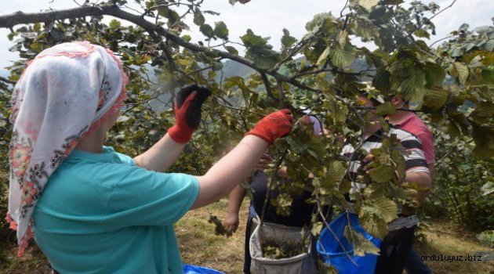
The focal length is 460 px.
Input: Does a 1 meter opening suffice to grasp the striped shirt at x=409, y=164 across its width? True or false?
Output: true
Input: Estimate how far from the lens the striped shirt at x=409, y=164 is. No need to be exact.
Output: 2.1 meters
